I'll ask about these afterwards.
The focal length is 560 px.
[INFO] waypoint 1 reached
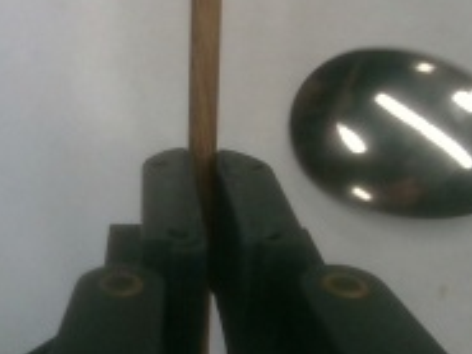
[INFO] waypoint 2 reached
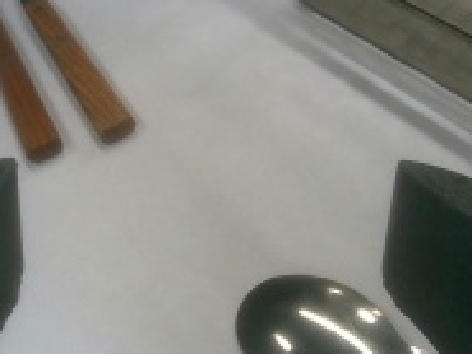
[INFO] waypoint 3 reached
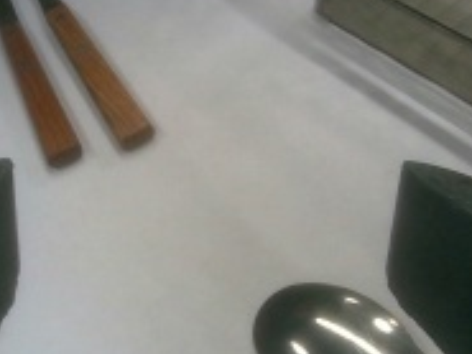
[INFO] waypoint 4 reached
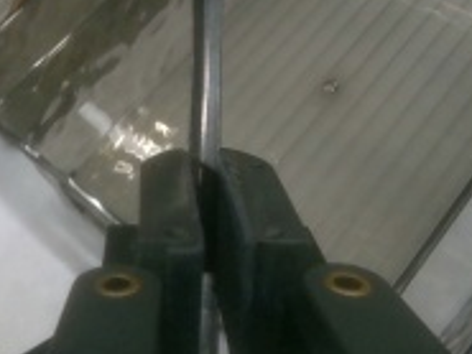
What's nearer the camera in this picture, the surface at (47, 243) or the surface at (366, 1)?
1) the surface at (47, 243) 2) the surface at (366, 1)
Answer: 1
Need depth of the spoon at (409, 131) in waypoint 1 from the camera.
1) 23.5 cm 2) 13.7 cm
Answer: 2
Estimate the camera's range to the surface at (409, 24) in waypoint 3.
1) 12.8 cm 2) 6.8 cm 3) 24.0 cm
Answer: 3
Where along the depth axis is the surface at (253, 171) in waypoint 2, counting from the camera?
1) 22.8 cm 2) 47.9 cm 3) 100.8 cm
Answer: 1
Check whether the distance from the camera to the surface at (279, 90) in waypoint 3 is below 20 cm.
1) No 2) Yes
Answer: 1
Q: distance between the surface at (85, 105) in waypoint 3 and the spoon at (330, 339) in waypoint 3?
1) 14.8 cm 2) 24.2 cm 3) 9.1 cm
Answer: 1
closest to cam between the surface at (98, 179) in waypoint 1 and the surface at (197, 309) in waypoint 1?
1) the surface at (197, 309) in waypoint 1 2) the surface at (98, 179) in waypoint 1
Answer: 1
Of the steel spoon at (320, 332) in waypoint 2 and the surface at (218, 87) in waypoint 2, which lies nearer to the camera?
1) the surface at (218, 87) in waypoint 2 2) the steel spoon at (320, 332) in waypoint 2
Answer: 2
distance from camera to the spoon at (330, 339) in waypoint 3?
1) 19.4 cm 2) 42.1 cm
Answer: 1
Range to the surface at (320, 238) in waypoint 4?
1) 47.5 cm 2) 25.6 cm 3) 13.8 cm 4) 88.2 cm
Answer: 2
